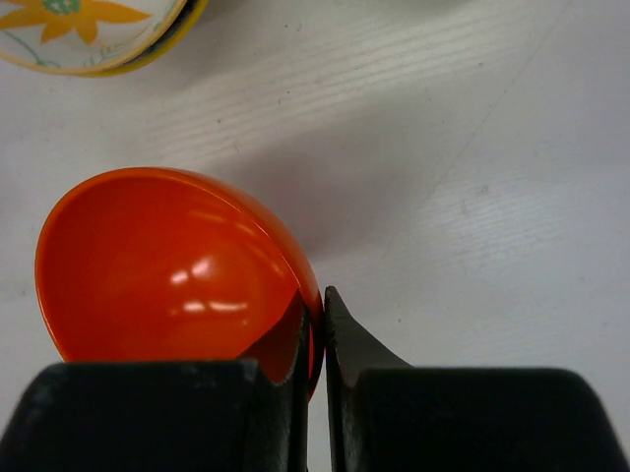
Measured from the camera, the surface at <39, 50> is 6.0 inches away.
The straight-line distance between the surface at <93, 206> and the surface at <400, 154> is 5.7 inches.
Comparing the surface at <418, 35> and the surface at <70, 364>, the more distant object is the surface at <418, 35>.
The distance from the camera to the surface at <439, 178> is 8.0 inches.
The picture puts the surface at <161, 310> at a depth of 7.1 inches.
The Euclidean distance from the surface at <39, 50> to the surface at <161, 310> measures 4.6 inches.
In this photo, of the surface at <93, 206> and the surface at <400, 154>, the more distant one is the surface at <400, 154>.
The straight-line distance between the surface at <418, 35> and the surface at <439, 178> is 2.8 inches.
